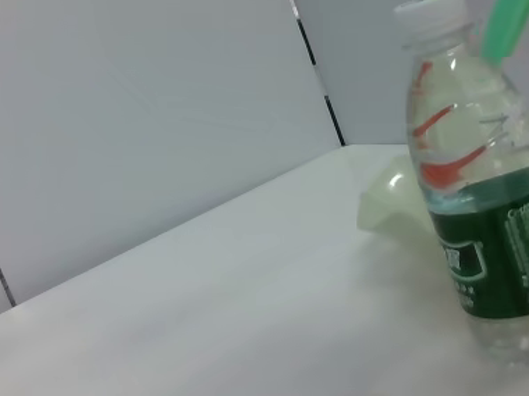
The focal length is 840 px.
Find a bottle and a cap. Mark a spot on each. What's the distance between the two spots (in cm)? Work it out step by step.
Bottle: at (480, 159), depth ~ 37.3 cm
Cap: at (437, 15), depth ~ 37.0 cm
Difference across the image ~ 6.6 cm
Depth difference = 37.3 - 37.0 = 0.3 cm
Total distance = sqrt(difference across the image**2 + depth difference**2) = sqrt(6.6**2 + 0.3**2) = 6.6 cm
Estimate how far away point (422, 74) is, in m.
0.38
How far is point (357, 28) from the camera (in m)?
0.87
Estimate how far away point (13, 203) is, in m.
0.84
